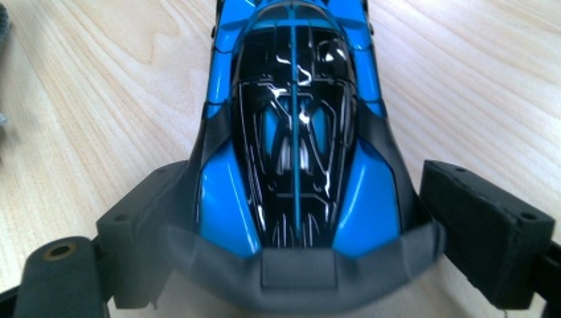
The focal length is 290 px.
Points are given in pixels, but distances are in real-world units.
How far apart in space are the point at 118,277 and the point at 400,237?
0.208 ft

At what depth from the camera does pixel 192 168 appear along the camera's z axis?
7.7 centimetres

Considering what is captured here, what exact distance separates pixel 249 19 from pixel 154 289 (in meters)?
0.084

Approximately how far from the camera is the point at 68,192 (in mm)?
113

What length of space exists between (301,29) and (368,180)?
0.048 meters

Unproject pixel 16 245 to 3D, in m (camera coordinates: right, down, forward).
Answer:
(-0.095, 0.032, 0.104)

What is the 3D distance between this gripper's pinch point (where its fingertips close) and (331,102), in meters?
0.042

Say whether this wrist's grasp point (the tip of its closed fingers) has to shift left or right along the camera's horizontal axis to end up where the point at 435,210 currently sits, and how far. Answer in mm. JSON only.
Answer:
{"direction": "right", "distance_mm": 36}

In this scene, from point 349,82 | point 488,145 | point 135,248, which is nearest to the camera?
point 135,248

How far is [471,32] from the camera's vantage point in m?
0.146

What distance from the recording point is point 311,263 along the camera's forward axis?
5.9cm

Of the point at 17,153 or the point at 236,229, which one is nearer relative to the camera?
the point at 236,229

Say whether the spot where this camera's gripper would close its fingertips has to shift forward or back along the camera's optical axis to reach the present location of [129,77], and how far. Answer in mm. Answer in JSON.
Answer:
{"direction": "forward", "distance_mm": 28}

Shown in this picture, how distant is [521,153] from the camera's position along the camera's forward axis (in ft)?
0.370

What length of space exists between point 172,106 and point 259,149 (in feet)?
0.247

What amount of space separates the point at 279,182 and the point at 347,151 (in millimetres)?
19

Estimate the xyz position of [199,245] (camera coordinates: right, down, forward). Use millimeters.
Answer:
(-18, 19, 63)

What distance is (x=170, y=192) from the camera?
0.074 m

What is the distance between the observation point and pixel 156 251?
0.224 feet

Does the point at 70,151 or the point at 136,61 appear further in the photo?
the point at 136,61

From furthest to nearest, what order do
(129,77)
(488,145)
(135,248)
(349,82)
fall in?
(129,77) → (488,145) → (349,82) → (135,248)

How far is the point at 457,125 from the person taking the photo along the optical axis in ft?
0.395

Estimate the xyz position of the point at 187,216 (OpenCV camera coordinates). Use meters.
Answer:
(-0.024, 0.015, 0.073)

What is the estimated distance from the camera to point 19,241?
10.4cm

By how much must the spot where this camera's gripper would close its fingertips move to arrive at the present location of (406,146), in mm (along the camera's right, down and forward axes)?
(43, -12, 4)

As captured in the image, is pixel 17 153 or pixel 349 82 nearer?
pixel 349 82
